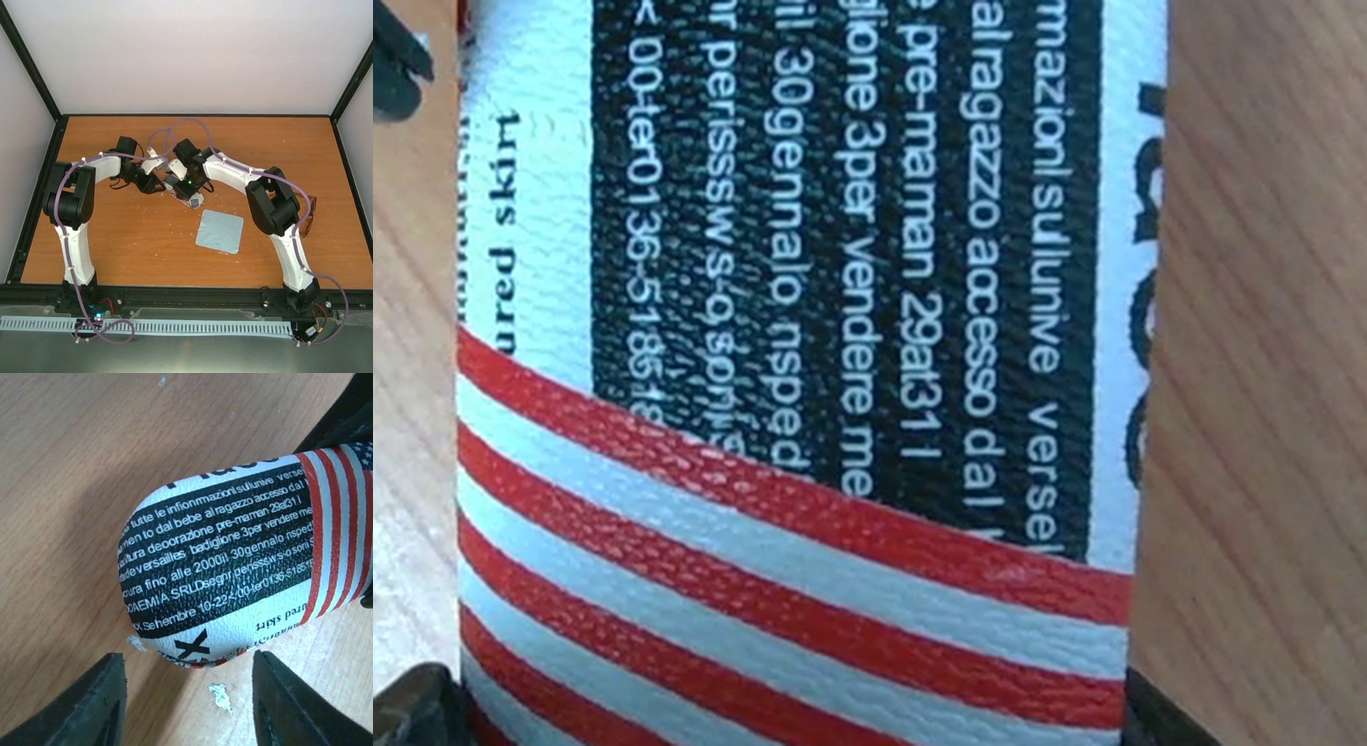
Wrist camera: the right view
The spot at pixel [1153, 479] or the oval flag-patterned case at pixel [796, 266], which one's closer? Answer: the oval flag-patterned case at pixel [796, 266]
The spot at pixel [782, 568] or the spot at pixel [1197, 26], which one's closer? Answer: the spot at pixel [782, 568]
The spot at pixel [1255, 701] or the spot at pixel [1020, 504], which one's closer? Answer: the spot at pixel [1020, 504]
The spot at pixel [1358, 341] or the spot at pixel [417, 682], which one's closer? Answer: the spot at pixel [417, 682]
